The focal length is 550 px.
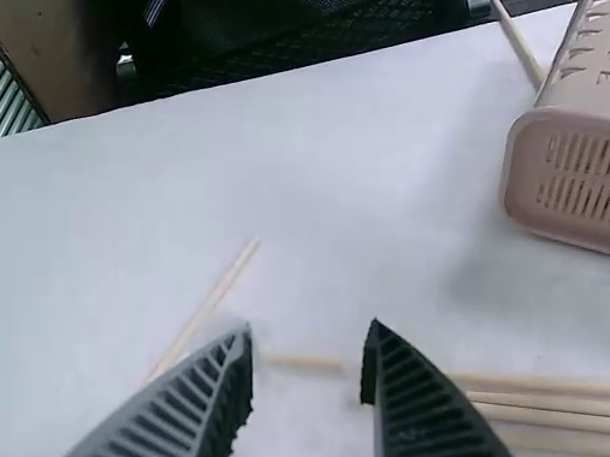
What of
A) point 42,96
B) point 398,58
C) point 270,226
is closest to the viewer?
point 270,226

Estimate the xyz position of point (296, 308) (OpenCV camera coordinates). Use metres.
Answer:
(-0.004, 0.037, 0.251)

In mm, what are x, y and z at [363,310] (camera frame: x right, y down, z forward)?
(26, 37, 244)

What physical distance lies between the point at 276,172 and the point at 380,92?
8.9 cm

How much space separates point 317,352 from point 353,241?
0.06m

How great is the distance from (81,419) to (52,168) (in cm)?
19.5

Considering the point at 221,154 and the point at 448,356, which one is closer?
the point at 448,356

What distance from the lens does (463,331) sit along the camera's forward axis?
0.23 meters

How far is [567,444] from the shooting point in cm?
19.3

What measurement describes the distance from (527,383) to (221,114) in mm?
250

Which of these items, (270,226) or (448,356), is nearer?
(448,356)

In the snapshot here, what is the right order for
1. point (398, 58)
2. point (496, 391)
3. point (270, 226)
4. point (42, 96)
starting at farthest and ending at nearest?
1. point (42, 96)
2. point (398, 58)
3. point (270, 226)
4. point (496, 391)

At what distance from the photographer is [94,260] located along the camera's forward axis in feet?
0.97

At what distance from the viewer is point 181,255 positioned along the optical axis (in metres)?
0.28

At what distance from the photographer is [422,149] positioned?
1.000 ft

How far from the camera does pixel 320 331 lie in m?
0.24

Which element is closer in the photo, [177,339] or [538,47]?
[177,339]

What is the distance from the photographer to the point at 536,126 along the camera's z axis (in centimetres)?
22.3

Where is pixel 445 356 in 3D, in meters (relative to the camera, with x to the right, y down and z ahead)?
(0.056, 0.051, 0.223)

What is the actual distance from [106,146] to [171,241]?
0.386 ft

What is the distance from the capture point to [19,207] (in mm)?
340

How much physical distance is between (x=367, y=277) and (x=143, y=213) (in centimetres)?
14.0

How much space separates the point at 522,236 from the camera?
0.835ft
